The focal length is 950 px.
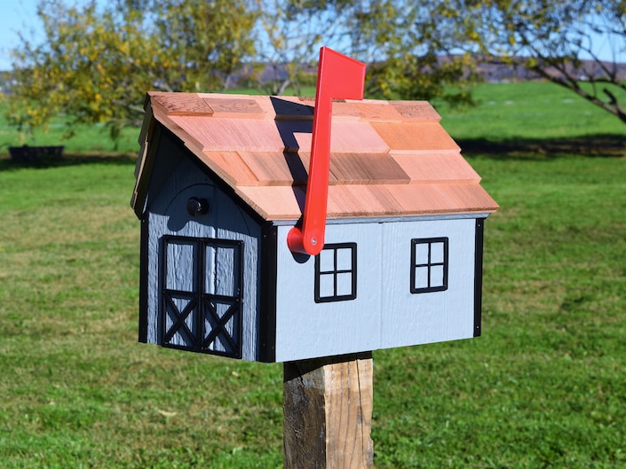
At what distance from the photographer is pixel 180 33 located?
24.6 m

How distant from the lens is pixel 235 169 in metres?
2.37

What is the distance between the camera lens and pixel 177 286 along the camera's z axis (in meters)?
2.62

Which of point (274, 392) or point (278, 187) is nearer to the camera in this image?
point (278, 187)

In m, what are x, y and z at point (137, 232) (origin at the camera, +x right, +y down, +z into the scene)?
(-2.47, -0.03, 13.39)

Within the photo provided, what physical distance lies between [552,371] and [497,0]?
66.5 ft

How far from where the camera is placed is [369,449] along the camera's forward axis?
287 cm

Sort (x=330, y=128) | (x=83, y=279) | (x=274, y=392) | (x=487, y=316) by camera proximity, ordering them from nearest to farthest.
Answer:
1. (x=330, y=128)
2. (x=274, y=392)
3. (x=487, y=316)
4. (x=83, y=279)

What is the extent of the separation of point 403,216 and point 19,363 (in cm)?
523

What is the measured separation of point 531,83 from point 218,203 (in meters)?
72.2

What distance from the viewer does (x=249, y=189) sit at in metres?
2.34

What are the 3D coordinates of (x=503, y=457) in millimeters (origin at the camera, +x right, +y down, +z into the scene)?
(1067, 1251, 5322)

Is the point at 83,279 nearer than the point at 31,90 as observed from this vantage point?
Yes

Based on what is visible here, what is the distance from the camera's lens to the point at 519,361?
7126mm

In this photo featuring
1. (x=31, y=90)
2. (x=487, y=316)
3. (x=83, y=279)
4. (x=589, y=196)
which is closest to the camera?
(x=487, y=316)

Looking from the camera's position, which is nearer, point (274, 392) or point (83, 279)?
point (274, 392)

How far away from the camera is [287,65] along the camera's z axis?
81.0ft

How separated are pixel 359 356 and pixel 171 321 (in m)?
0.55

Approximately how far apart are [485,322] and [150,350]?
2.91 meters

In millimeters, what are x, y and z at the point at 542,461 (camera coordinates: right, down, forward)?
(1275, 1265, 5273)

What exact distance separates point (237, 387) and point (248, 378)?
0.83ft

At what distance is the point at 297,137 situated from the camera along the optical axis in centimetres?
255

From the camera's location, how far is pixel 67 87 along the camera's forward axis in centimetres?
2395
